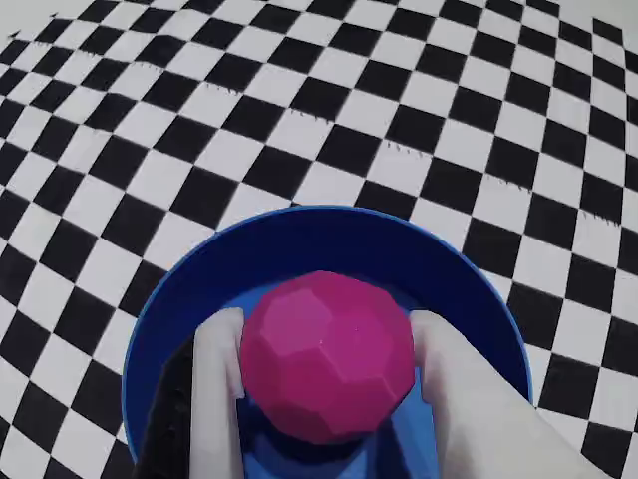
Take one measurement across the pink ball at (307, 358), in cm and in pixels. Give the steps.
Physical size: about 3.5 cm
Opposite edges: (240, 358), (413, 358)
Size in the image = 413 - 240 = 173 px
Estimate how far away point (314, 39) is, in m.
0.228
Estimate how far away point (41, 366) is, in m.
0.153
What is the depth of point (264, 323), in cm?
10.6
